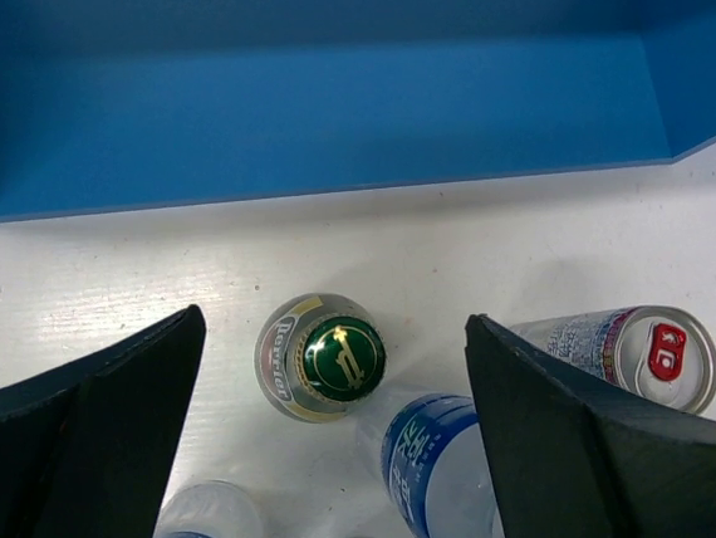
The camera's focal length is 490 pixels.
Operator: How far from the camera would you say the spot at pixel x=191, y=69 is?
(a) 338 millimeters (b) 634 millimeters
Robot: a
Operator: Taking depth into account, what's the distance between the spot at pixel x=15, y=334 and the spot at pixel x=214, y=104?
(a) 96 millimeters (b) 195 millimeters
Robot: b
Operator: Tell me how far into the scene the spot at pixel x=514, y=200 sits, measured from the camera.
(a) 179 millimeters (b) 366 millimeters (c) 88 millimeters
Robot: b
